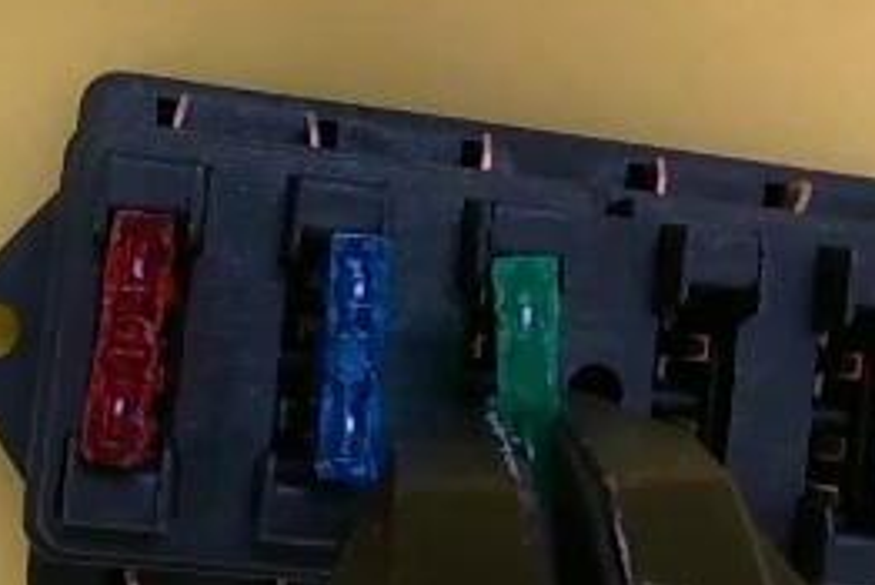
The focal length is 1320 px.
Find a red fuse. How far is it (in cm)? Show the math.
Location: (131, 342)
Edges: (116, 471), (148, 212)
Apparent span = sqrt((148 - 116)^2 + (471 - 212)^2) = 261 px
True span ≈ 2.1 cm
Depth = focal length * true span / apparent span = 1320 * 2.1 / 261 = 10.6 cm
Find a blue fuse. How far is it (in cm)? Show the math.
Location: (355, 369)
Edges: (348, 482), (358, 235)
Apparent span = sqrt((358 - 348)^2 + (482 - 235)^2) = 247 px
True span ≈ 2.0 cm
Depth = focal length * true span / apparent span = 1320 * 2.0 / 247 = 10.7 cm
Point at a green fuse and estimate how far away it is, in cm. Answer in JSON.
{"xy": [522, 335], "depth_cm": 10.5}
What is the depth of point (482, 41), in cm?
13.7
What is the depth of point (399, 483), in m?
0.085
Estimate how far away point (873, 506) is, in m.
0.120
